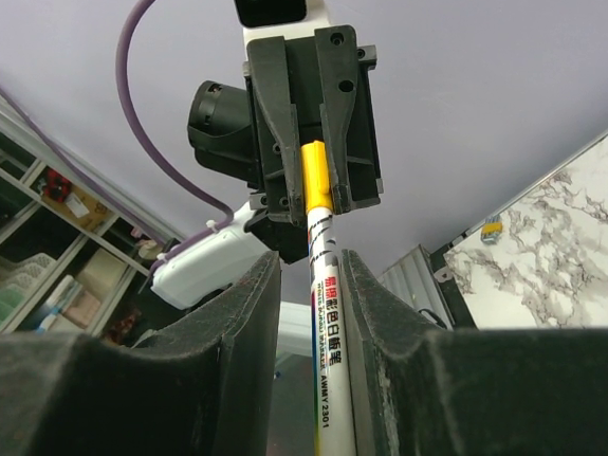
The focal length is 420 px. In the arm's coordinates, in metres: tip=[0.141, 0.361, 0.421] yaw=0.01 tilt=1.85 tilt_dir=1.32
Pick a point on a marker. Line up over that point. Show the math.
Marker: at (327, 362)
Spot straight below the gripper: (310, 259)
Gap right in the picture ≈ 0.001 m
Gap up in the picture ≈ -0.042 m
Picture right, in the arm's axes = (cos(yaw), sin(yaw)) = (cos(0.01), sin(0.01)) = (1.000, 0.010)
Picture up, in the arm's axes = (-sin(yaw), cos(yaw)) = (-0.010, 1.000)
Move = gap right × picture right + gap up × picture up = 0.001 × (1.000, 0.010) + (-0.042) × (-0.010, 1.000) = (0.001, -0.042) m
New position = tip + move = (0.141, 0.361) + (0.001, -0.042) = (0.142, 0.319) m
Distance to move = √(0.001² + (-0.042)²) = 0.042 m
Lined up already (within 0.02 m)? 0.042 ≥ 0.02, so no
